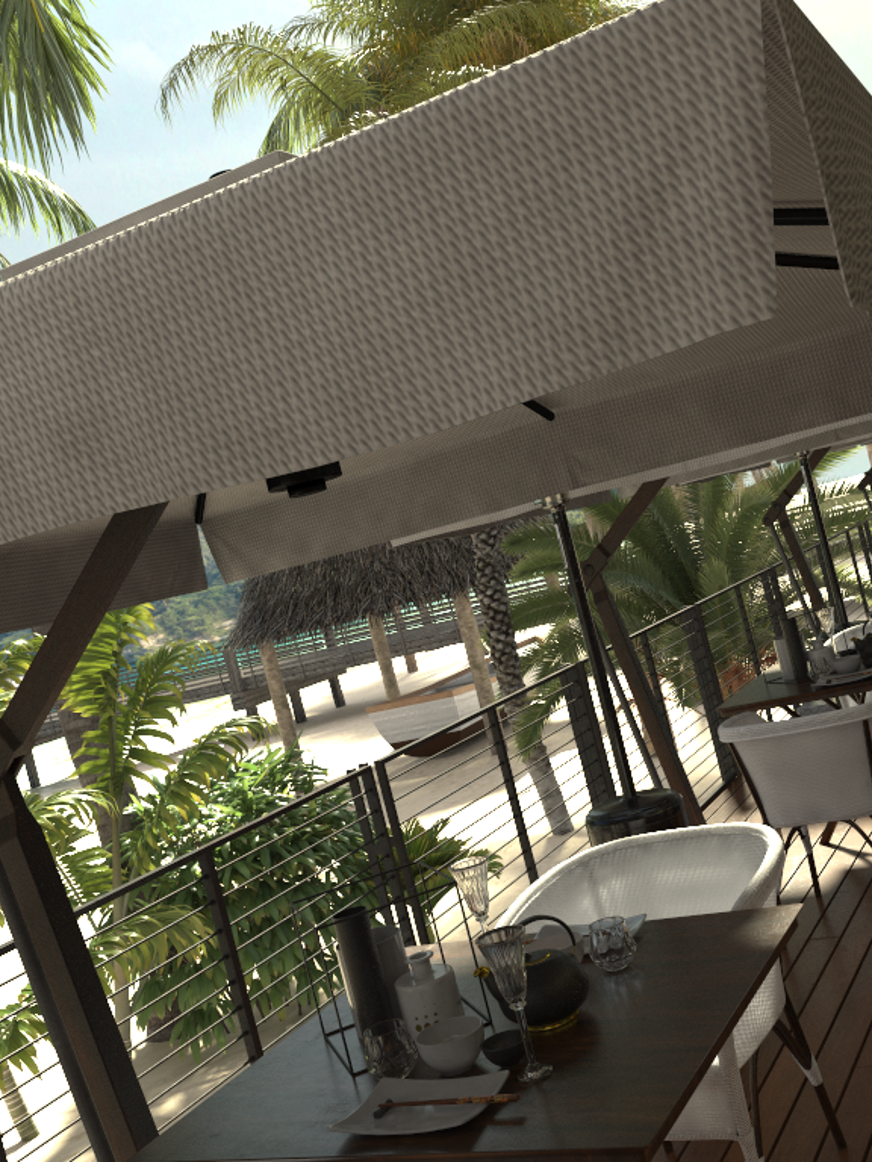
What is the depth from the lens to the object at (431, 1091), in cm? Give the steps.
Edge pixels: (331, 1128), (509, 1073)
Actual span across the line of sight: about 28.6 cm
Span in pixels = sqrt((509 - 331)^2 + (1128 - 1073)^2) = 186 px
Focal length: about 1340 px
Distance from the camera = focal length * actual span / span in pixels = 1340 * 28.6 / 186 = 206.0 cm
